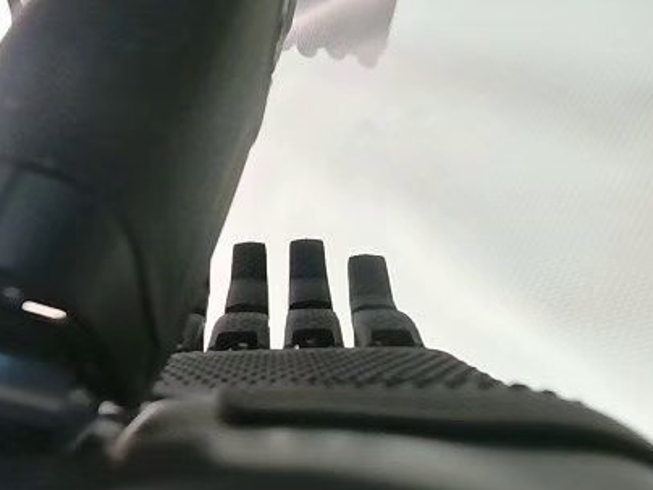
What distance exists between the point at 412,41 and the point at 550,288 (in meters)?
0.204

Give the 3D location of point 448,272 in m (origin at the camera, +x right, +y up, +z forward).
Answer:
(0.086, -0.019, 0.378)

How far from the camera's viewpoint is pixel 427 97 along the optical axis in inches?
15.07

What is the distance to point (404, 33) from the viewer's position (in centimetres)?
39.3

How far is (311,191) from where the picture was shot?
1.483 ft

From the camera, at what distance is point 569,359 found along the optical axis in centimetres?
34.1

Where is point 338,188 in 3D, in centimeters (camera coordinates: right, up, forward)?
(0.9, 5.0, 43.1)

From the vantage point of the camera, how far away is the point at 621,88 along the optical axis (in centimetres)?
32.4

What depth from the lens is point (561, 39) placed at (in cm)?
34.3

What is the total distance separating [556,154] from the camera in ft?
1.103

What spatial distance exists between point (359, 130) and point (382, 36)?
0.245 ft

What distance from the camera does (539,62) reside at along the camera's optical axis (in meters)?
0.347

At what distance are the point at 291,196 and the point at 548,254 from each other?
220mm

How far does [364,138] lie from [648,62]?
181 millimetres

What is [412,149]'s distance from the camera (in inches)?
15.29

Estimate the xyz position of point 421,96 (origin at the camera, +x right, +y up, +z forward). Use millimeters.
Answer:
(69, 113, 385)

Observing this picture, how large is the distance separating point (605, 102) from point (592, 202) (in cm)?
6.1

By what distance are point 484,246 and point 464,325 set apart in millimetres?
62

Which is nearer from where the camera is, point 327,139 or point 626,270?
point 626,270
